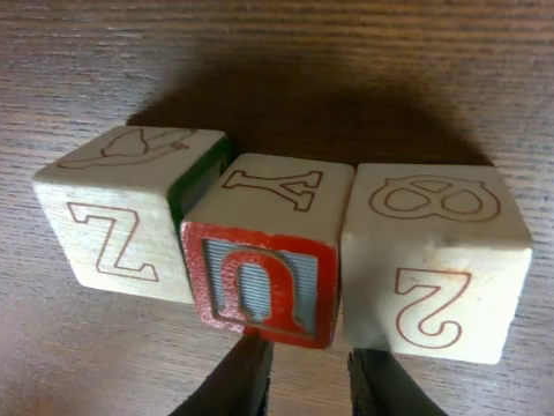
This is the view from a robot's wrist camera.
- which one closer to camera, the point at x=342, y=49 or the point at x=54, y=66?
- the point at x=342, y=49
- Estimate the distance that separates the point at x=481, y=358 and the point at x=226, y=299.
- 5.1 centimetres
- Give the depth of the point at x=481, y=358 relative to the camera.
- 6.8 centimetres
